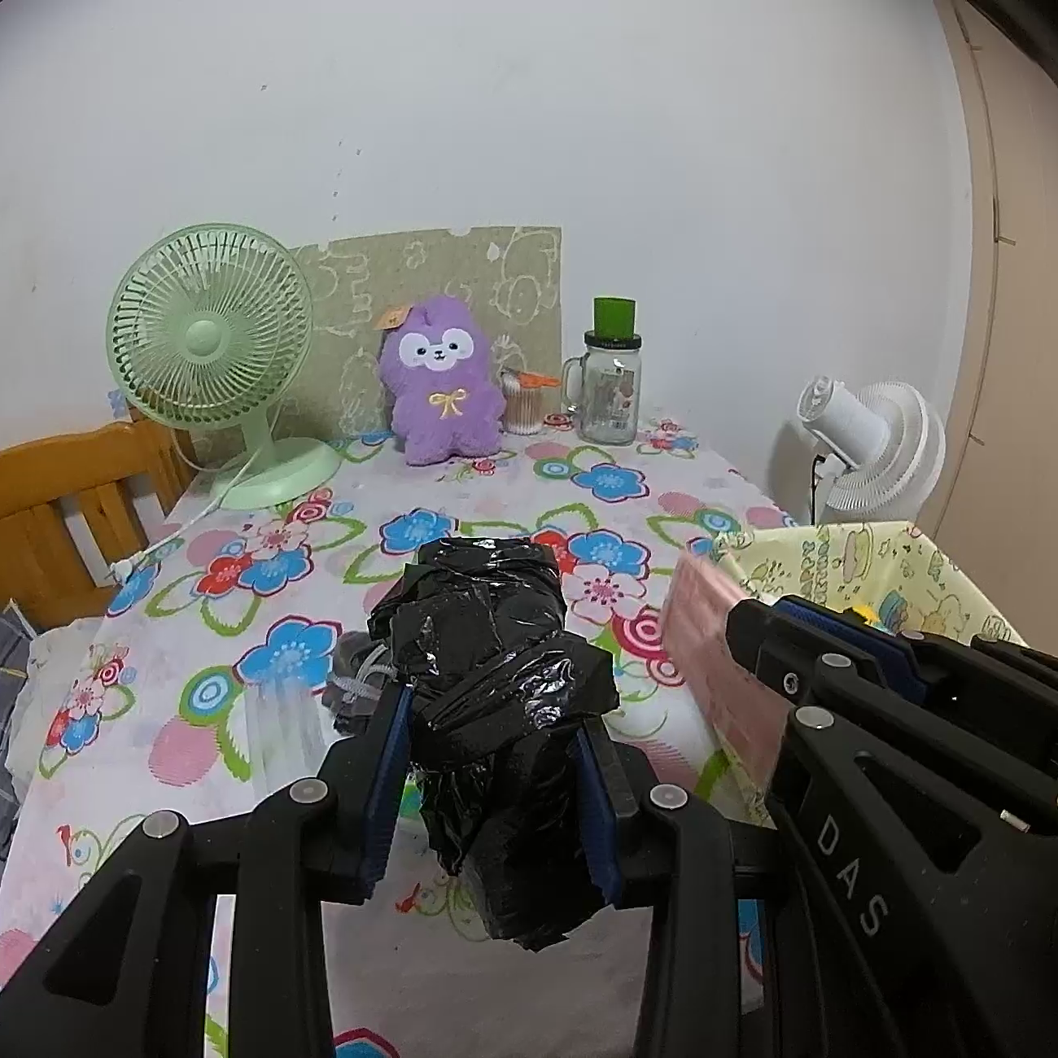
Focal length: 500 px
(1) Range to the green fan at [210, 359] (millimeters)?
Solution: 393 millimeters or so.
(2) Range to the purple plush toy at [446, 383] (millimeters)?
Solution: 563 millimeters or so.
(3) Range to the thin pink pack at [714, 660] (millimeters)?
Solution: 154 millimeters or so.
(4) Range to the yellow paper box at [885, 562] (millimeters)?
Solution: 288 millimeters or so.
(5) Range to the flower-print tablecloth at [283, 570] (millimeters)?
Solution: 435 millimeters or so.
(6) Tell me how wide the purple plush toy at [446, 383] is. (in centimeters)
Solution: Approximately 12.7 centimeters.
